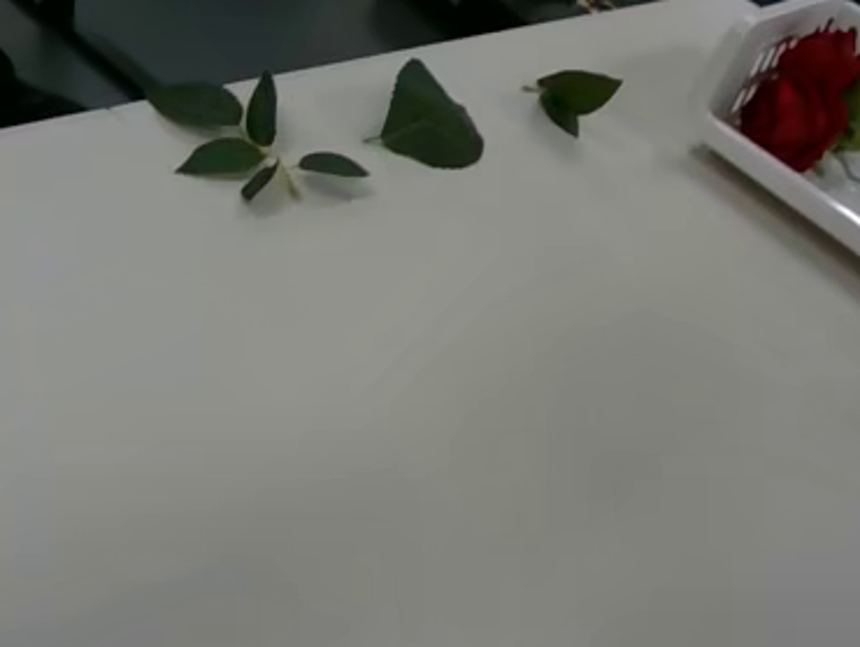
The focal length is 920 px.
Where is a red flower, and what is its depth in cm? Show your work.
Position in the image: (800, 108)
Edge pixels: (776, 65), (850, 122)
Size in the image = sqrt((850 - 776)**2 + (122 - 65)**2) = 93 px
Real size ~ 8.6 cm
Distance = focal length * real size / size in the image = 920 * 8.6 / 93 = 85.1 cm
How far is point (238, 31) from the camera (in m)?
2.21
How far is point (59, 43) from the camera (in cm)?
192.4
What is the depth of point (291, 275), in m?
0.53
